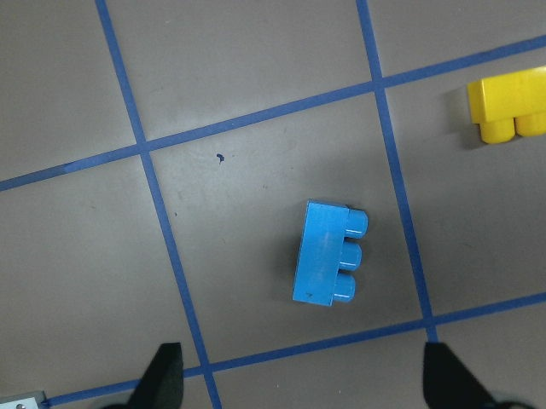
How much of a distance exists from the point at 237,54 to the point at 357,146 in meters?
0.146

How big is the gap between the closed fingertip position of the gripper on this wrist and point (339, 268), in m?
0.225

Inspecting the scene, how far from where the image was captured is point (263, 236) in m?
0.402

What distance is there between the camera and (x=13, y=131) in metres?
0.402

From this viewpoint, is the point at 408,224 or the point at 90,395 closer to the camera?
the point at 408,224

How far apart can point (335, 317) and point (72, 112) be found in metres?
0.338

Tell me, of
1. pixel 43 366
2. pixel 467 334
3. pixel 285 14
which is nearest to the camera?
pixel 285 14

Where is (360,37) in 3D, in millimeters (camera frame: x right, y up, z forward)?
(80, 158, 369)

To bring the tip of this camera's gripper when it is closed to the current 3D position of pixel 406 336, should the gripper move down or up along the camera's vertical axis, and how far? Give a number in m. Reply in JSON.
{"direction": "down", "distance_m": 0.076}

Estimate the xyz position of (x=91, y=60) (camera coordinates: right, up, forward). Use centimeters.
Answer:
(-18.0, 14.4, 38.8)

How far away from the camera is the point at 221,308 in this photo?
1.361ft

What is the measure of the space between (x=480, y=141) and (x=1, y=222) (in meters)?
0.493

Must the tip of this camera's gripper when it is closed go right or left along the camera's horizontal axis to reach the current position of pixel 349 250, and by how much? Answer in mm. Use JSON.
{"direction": "right", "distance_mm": 58}

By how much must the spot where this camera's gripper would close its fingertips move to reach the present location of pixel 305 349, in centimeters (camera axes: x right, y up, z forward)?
(2.0, -9.4, 25.5)

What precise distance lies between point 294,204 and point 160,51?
7.80 inches

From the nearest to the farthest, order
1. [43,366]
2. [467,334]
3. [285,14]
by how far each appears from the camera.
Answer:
[285,14] < [467,334] < [43,366]

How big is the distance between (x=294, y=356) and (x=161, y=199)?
0.215 m

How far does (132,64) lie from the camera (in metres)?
0.386

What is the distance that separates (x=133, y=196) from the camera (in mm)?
404

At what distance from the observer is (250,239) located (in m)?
0.403

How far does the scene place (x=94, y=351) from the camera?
0.430 metres

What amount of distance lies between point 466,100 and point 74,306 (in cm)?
44.9

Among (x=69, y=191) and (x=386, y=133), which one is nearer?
(x=386, y=133)

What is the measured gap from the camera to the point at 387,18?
36.5 centimetres

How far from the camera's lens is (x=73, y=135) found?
0.399 meters

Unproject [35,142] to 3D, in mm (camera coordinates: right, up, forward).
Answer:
(-245, 65, 403)

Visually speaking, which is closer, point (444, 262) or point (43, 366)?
point (444, 262)
